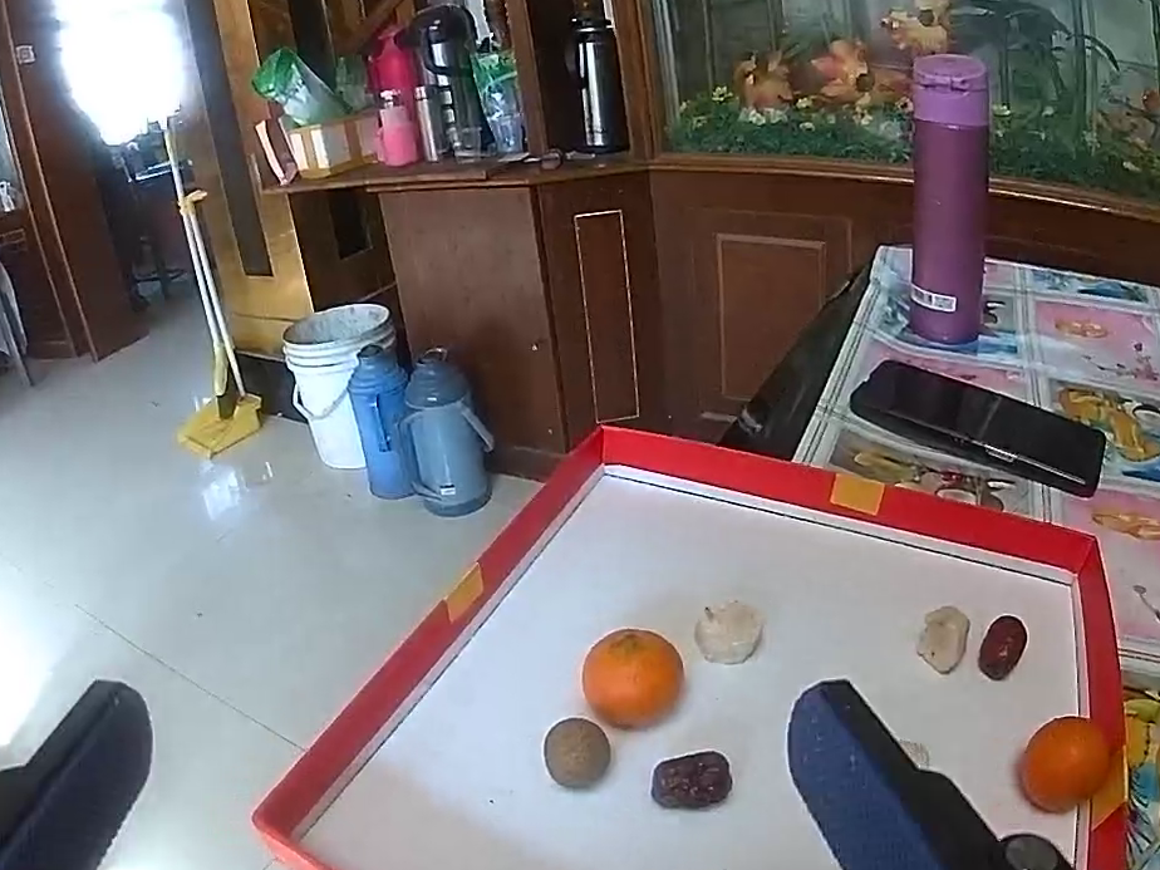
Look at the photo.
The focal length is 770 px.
If someone accidentally deleted half the image and the black phone vanished, which half went, right or left?

Right.

Which wording, closer to or farther from, turns 'the black phone is ___ the lens than the orange at (635, 665)' into a correct statement?

Farther from.

To keep the black phone in view, which half of the photo should you cover, the right or left?

Left.

Applying a synthetic depth-of-field filter focused right near the lens, which would lose more detail, the black phone or the orange at (635, 665)?

The black phone.

If a person has spotted the orange at (635, 665), is looking rightward in the picture the right advice for finding the purple bottle at (949, 88)?

Yes.

